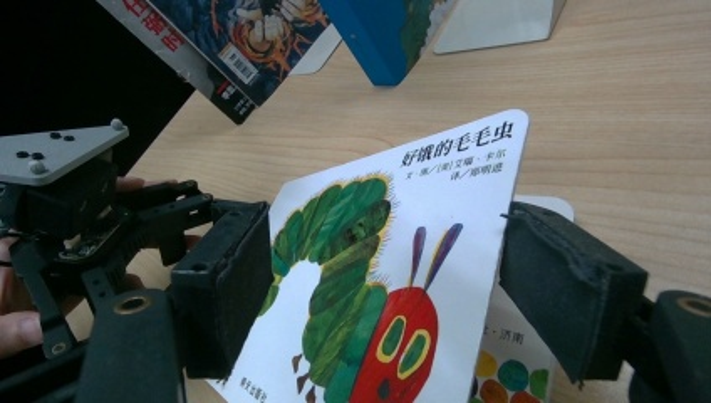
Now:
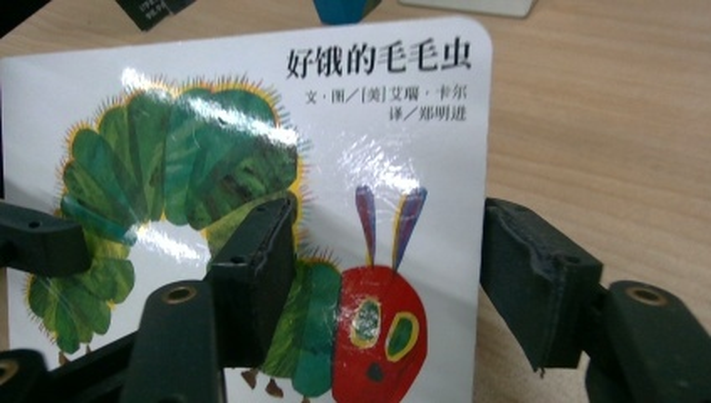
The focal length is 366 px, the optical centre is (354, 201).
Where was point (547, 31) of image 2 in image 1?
[570, 45]
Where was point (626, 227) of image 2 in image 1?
[673, 199]
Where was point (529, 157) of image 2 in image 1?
[569, 156]
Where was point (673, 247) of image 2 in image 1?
out of view
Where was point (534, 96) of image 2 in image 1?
[566, 104]
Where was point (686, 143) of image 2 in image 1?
out of view
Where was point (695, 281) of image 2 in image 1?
out of view
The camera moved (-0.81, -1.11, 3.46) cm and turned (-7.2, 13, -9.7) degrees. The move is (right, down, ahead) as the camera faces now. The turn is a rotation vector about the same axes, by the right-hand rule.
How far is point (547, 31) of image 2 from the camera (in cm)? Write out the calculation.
Same point in image 1: (570, 45)
Lens distortion: small
Without the rotation = (570, 45) rotated by (7.2, -13, 9.7) degrees = (503, 39)
Disparity in x = 503 - 547 = -44 px
Pixels from centre = 503 - 354 = 149 px
Depth = (focal length * move right - pixels from centre * move ahead) / disparity = (366 * (-0.81) - 149 * 3.46) / (-44) = (-296.46 - 515.54) / (-44) = -812 / (-44) = 18.5 cm
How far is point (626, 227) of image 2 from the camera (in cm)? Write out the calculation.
Same point in image 1: (673, 199)
Lens distortion: small
Without the rotation = (673, 199) rotated by (7.2, -13, 9.7) degrees = (550, 196)
Disparity in x = 550 - 626 = -76 px
Pixels from centre = 550 - 354 = 196 px
Depth = (focal length * move right - pixels from centre * move ahead) / disparity = (366 * (-0.81) - 196 * 3.46) / (-76) = (-296.46 - 678.16) / (-76) = -974.62 / (-76) = 12.8 cm
